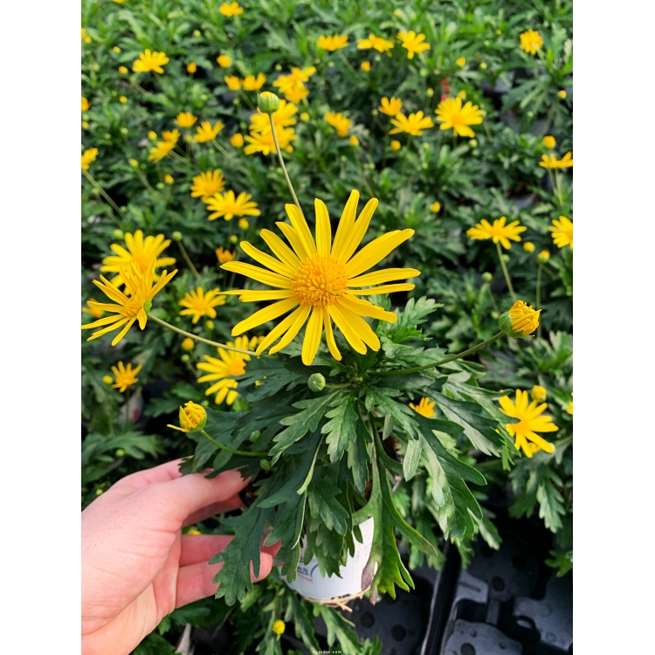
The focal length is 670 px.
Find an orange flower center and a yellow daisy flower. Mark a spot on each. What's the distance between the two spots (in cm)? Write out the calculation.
Orange flower center: pixel (320, 280), depth: about 24.5 cm
Yellow daisy flower: pixel (322, 279), depth: about 24.5 cm
Difference across the image: about 0.1 cm
Depth difference = 24.5 - 24.5 = 0.0 cm
Distance = sqrt(difference across the image^2 + depth difference^2) = sqrt(0.1^2 + 0.0^2) = 0.1 cm
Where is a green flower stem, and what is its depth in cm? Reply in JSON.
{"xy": [444, 360], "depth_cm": 23.6}
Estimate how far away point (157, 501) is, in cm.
28.6
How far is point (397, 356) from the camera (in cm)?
25.8
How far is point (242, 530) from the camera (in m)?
0.270
